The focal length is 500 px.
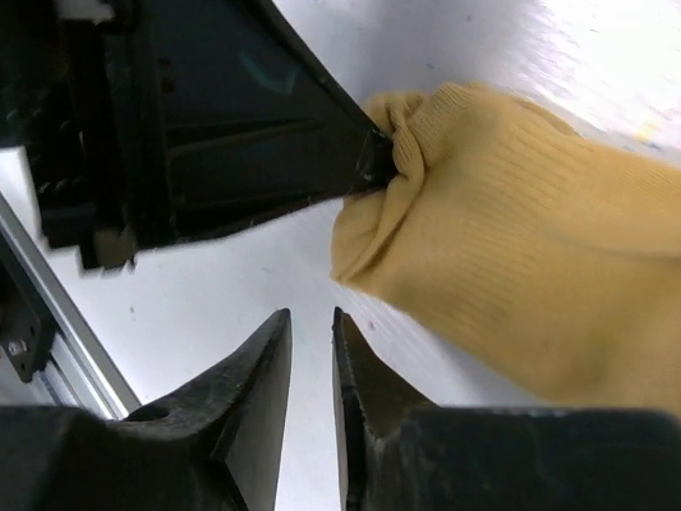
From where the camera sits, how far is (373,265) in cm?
16.9

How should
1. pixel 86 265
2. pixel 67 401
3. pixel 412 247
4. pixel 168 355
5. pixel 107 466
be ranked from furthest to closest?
pixel 67 401 > pixel 168 355 > pixel 412 247 > pixel 86 265 > pixel 107 466

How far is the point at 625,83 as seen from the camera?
0.424 ft

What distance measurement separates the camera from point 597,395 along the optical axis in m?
0.133

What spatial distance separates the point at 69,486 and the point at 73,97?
78 millimetres

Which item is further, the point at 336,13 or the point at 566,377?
the point at 336,13

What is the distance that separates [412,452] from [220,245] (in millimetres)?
207

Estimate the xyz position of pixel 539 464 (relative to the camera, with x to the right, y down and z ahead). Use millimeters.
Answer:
(13, 13, 32)

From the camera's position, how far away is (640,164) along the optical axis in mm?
125

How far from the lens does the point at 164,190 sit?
110 mm

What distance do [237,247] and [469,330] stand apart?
114 mm

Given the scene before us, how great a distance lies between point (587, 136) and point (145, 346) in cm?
24.3

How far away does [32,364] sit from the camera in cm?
35.1

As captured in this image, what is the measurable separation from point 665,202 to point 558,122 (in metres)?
0.035

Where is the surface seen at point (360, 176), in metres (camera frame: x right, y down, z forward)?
(0.006, -0.024, 0.156)

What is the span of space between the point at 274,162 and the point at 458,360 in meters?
0.089

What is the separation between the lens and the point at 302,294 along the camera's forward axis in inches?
8.04

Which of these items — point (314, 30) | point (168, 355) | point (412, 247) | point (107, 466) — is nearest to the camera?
point (107, 466)

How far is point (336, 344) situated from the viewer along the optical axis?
0.117m

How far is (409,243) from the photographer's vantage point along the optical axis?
0.159 metres

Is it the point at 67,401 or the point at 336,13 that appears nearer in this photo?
the point at 336,13

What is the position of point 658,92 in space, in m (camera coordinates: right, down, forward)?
(0.079, -0.040, 0.126)

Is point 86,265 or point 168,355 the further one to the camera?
point 168,355
